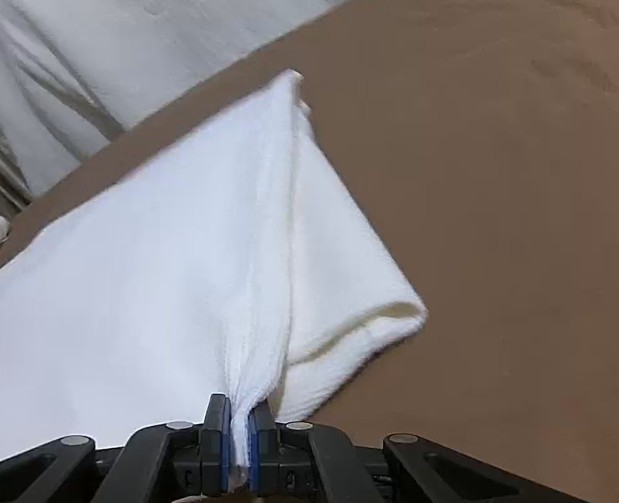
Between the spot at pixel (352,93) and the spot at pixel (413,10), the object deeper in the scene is the spot at pixel (413,10).
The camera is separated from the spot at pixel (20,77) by 0.854m.
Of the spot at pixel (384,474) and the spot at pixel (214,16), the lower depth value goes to the spot at pixel (384,474).
